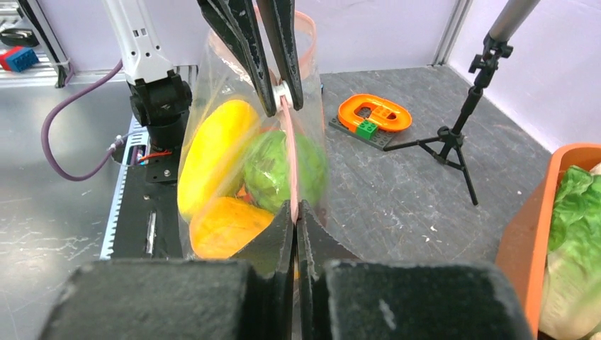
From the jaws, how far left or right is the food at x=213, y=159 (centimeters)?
6.2 centimetres left
